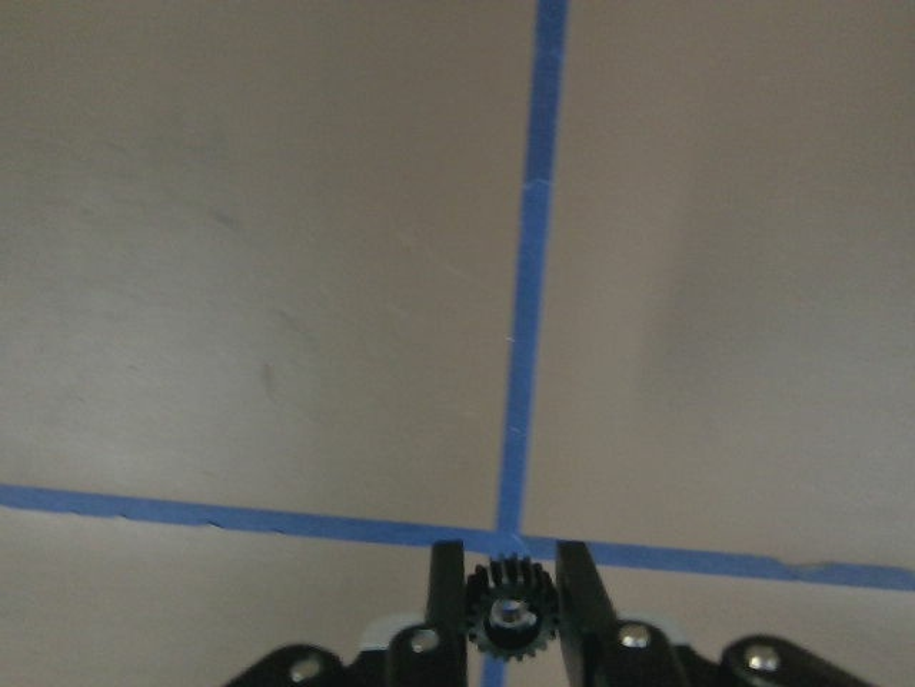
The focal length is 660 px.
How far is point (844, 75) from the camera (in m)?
0.222
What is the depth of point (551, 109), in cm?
22.6
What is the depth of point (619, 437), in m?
0.253
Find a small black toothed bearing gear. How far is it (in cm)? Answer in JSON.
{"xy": [512, 601], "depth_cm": 13.6}
